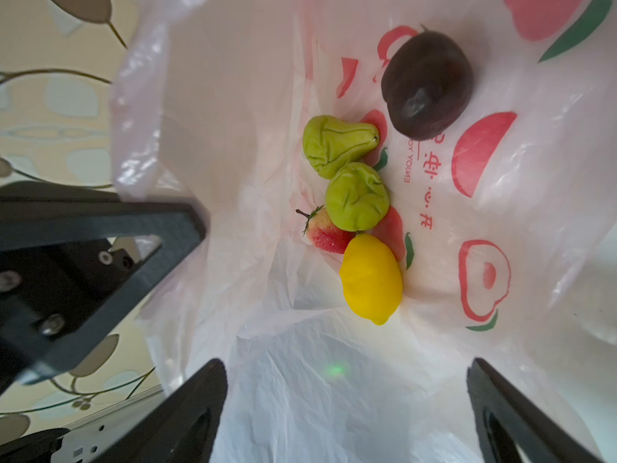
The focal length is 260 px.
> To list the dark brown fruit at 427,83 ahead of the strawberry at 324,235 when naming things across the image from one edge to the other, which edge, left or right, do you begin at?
right
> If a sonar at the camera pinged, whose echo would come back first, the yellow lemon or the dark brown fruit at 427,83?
the dark brown fruit
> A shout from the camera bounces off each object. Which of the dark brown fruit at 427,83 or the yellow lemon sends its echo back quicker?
the dark brown fruit
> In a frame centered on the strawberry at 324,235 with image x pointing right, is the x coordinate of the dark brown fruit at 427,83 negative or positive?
positive
